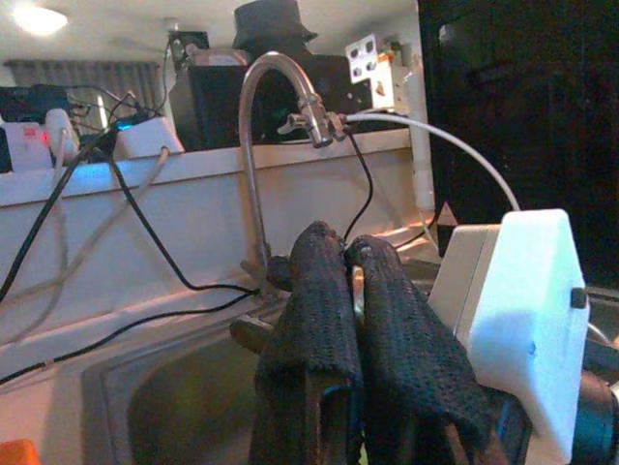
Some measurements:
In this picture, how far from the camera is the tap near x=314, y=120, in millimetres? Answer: 404 mm.
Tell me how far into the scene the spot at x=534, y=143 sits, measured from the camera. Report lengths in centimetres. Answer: 50.8 cm.
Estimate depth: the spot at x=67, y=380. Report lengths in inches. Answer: 17.2 in.
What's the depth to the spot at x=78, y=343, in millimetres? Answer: 491 mm.
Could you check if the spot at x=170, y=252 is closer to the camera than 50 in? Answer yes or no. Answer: Yes.
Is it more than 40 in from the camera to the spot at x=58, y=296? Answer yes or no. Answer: No.
